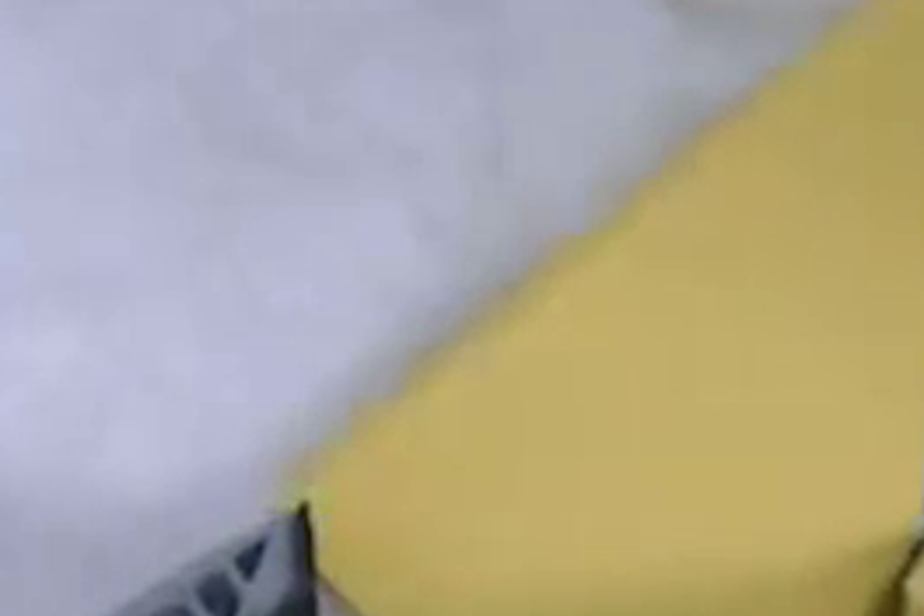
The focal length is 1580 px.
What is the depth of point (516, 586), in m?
0.119
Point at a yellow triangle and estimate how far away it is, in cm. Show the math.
Pixel: (621, 526)
Opposite edges: (381, 409), (922, 504)
Apparent size = sqrt((922 - 381)**2 + (504 - 409)**2) = 549 px
Actual size ~ 4.0 cm
Depth = focal length * actual size / apparent size = 1580 * 4.0 / 549 = 11.5 cm
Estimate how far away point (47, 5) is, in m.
0.116
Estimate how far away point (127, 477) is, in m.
0.126
